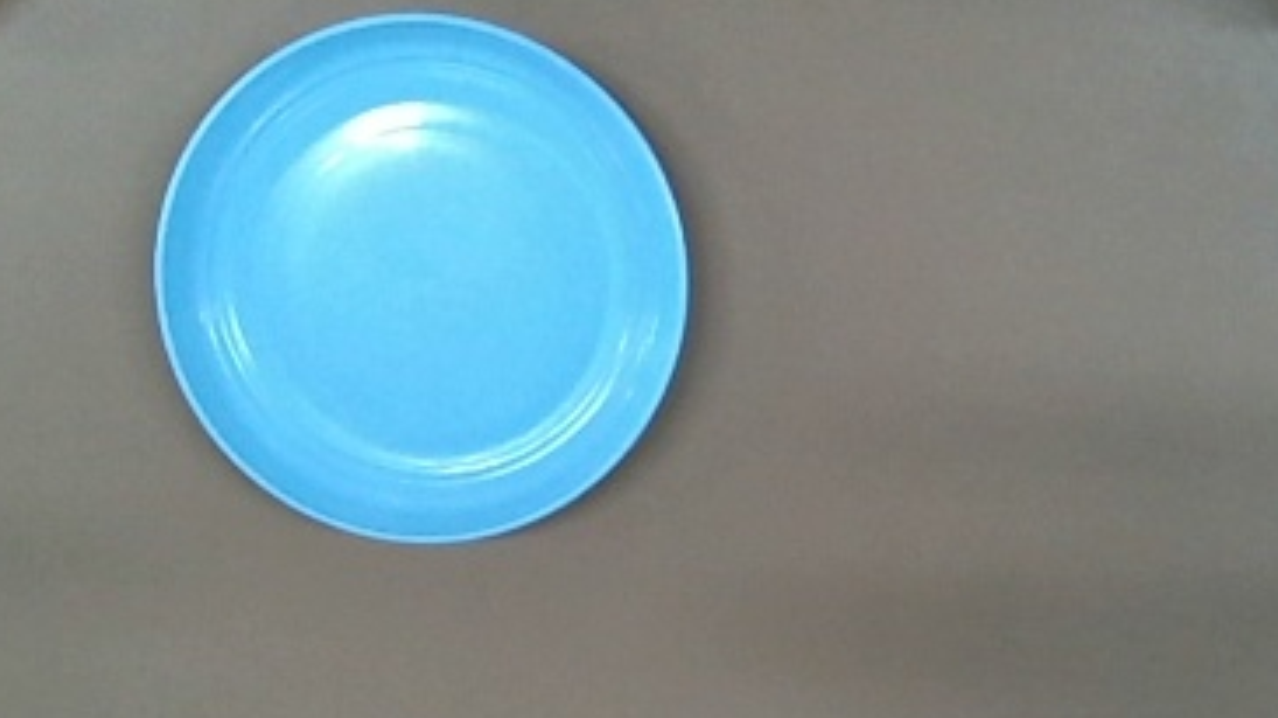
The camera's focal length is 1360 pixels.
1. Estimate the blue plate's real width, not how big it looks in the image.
199 millimeters
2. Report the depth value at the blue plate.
520 millimeters
